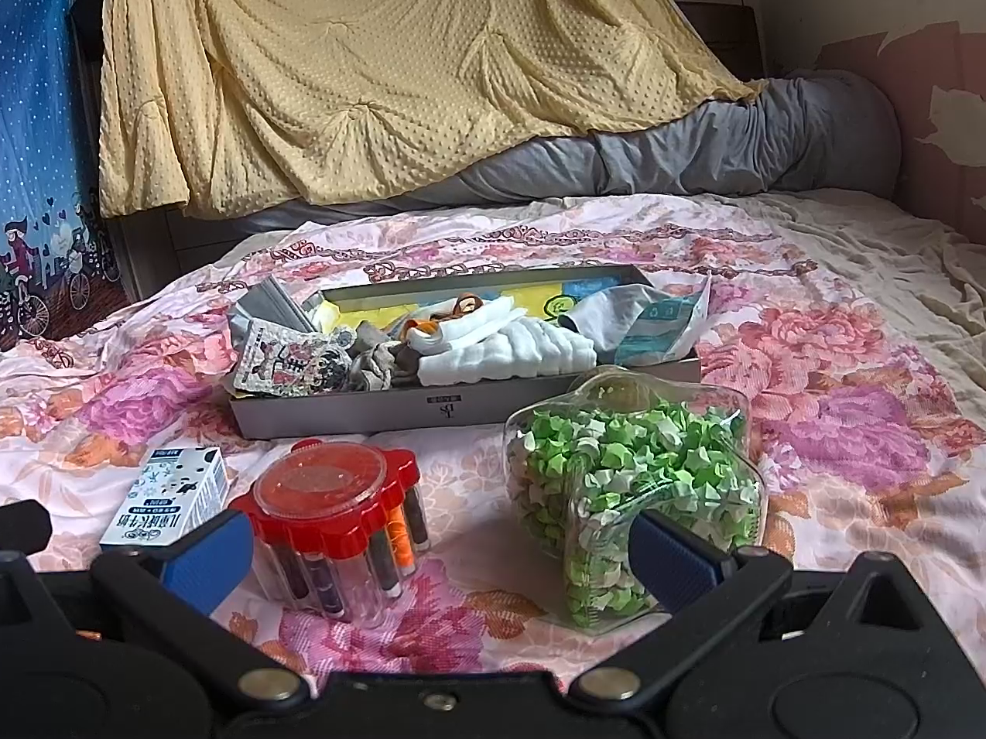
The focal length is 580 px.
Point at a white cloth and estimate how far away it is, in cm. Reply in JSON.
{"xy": [531, 346], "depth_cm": 35.2}
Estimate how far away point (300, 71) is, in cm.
113.5
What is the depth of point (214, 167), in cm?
106.9
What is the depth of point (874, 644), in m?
0.060
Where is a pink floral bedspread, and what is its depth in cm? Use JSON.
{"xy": [871, 458], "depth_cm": 28.7}
